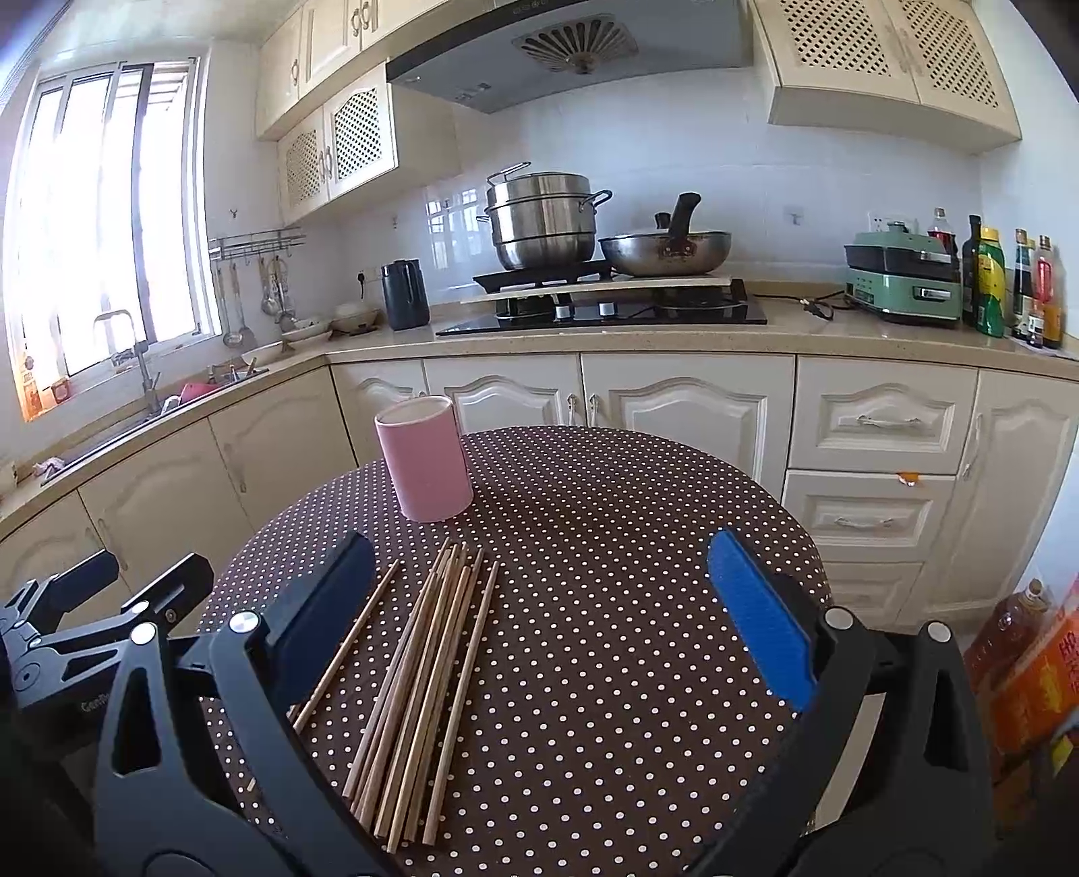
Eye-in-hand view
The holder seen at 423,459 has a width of 3.1 inches.
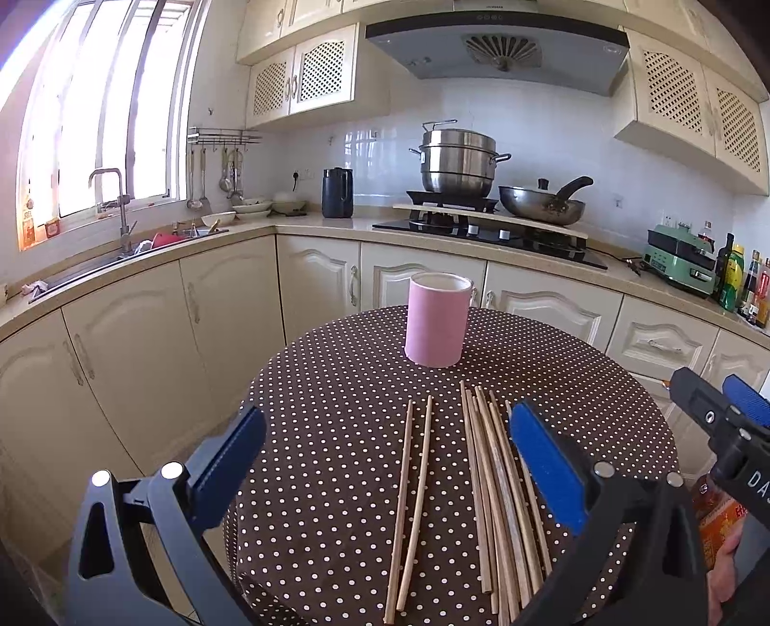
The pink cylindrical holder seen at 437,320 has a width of 3.1 inches.
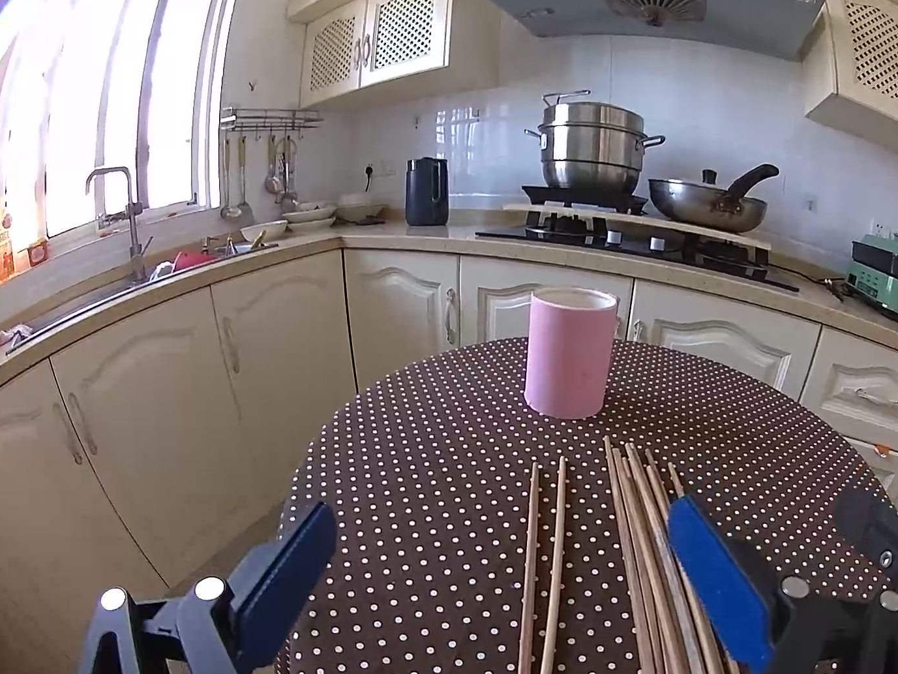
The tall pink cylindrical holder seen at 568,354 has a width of 3.1 inches.
